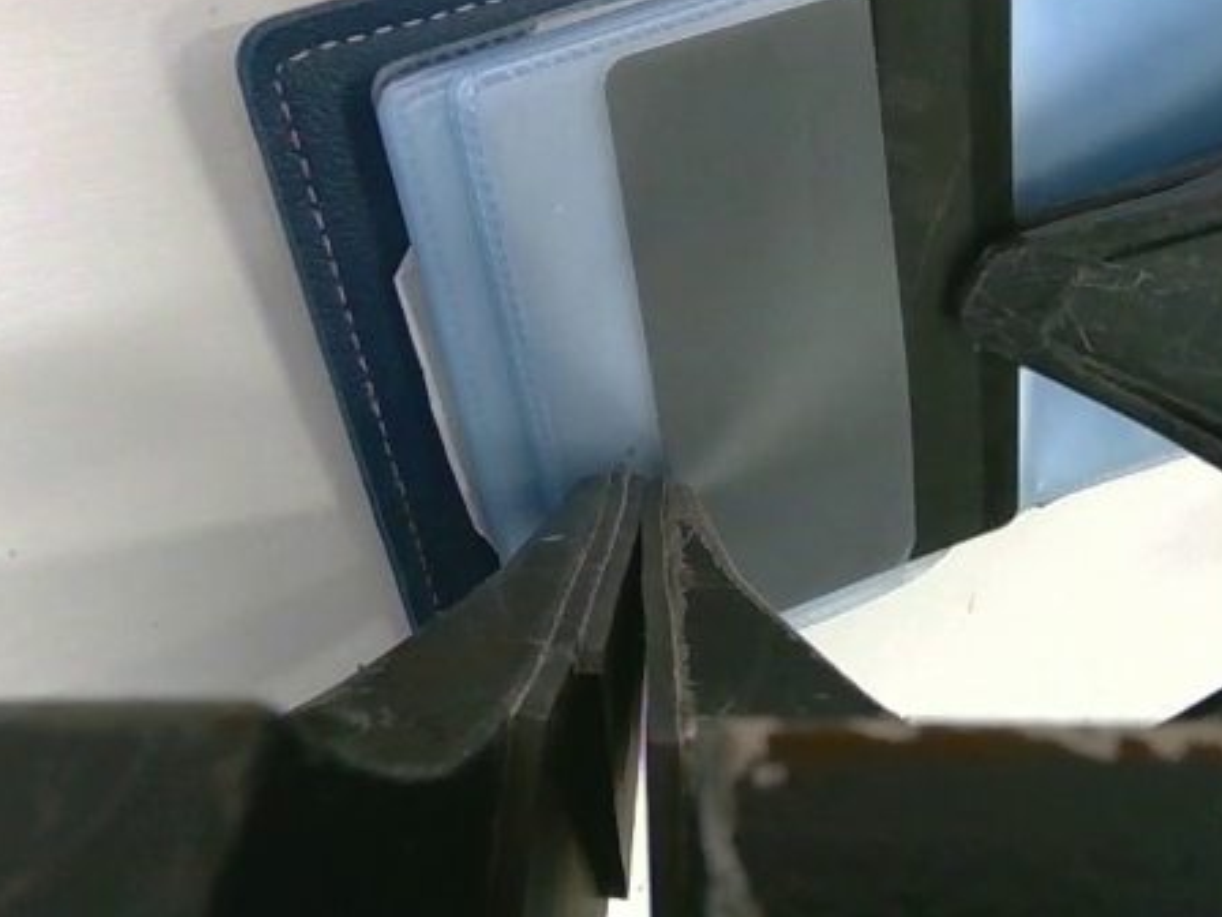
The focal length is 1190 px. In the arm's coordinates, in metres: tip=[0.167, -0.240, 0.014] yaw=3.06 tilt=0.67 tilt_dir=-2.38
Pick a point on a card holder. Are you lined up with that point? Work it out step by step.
Card holder: at (317, 50)
Where the gripper would land if lowered vertically: (609, 466)
Gap right in the picture ≈ -0.033 m
Gap up in the picture ≈ 0.058 m
Picture right, in the arm's axes = (cos(yaw), sin(yaw)) = (cos(3.06), sin(3.06)) = (-0.997, 0.082)
Picture up, in the arm's axes = (-sin(yaw), cos(yaw)) = (-0.082, -0.997)
Move = gap right × picture right + gap up × picture up = -0.033 × (-0.997, 0.082) + 0.058 × (-0.082, -0.997) = (0.028, -0.061) m
New position = tip + move = (0.167, -0.240) + (0.028, -0.061) = (0.195, -0.301) m
Distance to move = √(0.028² + (-0.061)²) = 0.067 m
Lined up (within 0.02 m)? 0.067 ≥ 0.02, so no
